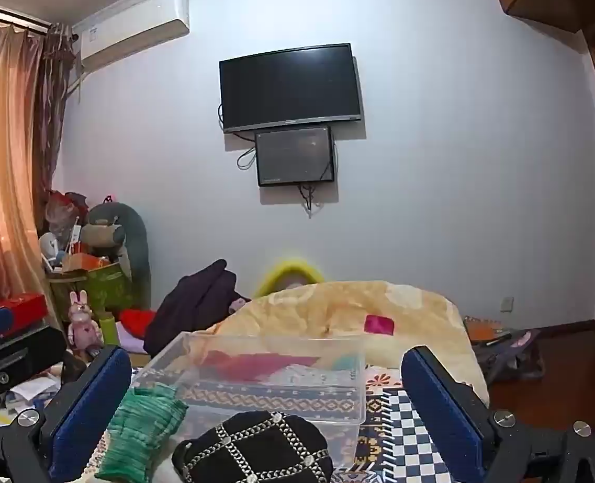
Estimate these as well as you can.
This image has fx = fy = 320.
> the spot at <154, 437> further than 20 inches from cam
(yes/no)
No
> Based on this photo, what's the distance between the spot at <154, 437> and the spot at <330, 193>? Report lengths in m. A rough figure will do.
1.54 meters
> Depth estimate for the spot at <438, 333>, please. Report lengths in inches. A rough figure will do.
32 inches
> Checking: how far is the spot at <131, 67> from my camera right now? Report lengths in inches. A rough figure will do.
68 inches
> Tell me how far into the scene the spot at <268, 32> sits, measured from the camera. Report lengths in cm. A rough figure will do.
158 centimeters
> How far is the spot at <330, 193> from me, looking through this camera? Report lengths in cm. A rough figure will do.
168 centimeters
